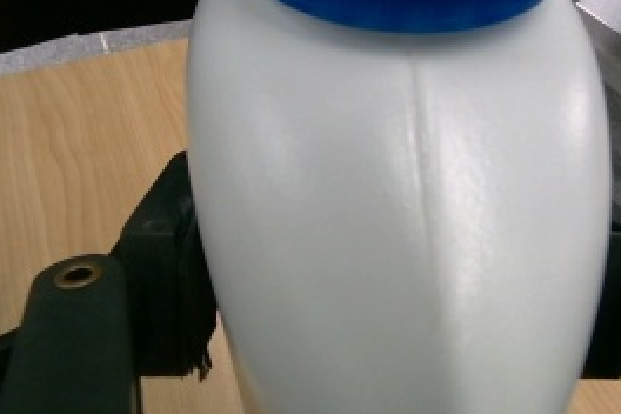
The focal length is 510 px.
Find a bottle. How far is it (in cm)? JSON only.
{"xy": [401, 144], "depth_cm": 5.9}
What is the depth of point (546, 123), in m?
0.063
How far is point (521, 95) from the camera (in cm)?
6.3
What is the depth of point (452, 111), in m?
0.060
